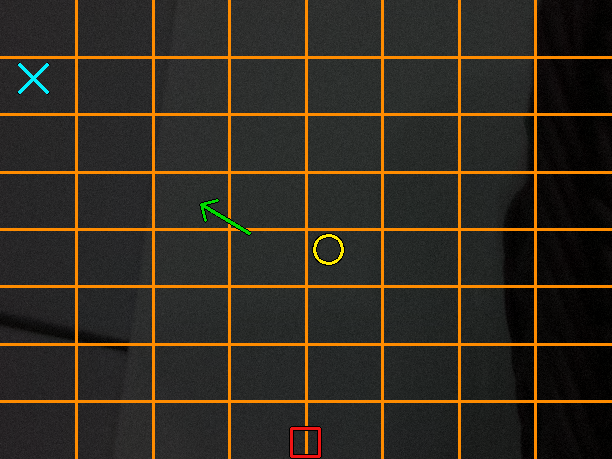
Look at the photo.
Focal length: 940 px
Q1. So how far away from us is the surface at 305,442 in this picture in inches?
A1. 12.9 inches.

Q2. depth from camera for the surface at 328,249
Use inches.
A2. 13.5 inches.

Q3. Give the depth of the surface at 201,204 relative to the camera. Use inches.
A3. 13.8 inches.

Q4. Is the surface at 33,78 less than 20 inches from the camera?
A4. Yes.

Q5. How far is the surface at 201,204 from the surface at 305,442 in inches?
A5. 3.7 inches.

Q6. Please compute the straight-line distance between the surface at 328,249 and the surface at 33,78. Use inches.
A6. 4.7 inches.

